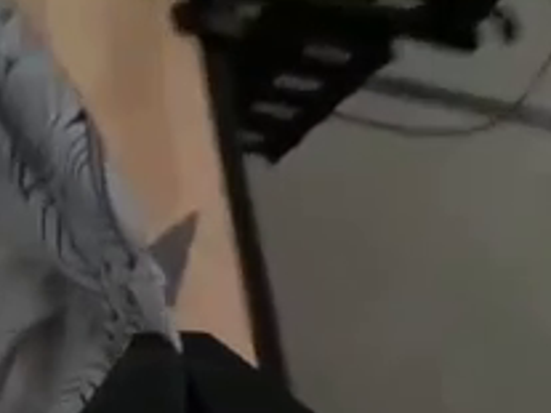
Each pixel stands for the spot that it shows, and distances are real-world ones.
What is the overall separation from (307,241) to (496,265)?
1.703 feet

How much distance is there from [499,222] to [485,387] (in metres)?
0.497

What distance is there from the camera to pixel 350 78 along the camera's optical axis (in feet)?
2.639

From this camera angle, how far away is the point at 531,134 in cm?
251.8

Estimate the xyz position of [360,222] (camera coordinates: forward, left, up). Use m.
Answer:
(1.975, -0.177, -0.036)

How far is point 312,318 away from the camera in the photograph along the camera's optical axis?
1.741 metres

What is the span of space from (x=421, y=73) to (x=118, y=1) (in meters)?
1.885

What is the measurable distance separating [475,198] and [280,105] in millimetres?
1504

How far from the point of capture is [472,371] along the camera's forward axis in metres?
1.886

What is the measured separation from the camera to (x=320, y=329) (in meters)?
1.735

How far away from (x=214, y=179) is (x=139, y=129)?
0.197 ft

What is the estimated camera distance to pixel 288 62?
29.95 inches

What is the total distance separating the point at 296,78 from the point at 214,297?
0.332 metres

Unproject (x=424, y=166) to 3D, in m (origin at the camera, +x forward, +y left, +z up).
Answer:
(2.204, -0.347, 0.096)

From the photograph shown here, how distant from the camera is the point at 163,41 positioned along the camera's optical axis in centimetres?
62.7

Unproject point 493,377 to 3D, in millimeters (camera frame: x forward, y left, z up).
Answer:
(1908, -441, -357)

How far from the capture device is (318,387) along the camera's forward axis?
1652 millimetres

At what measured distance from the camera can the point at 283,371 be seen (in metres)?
0.530
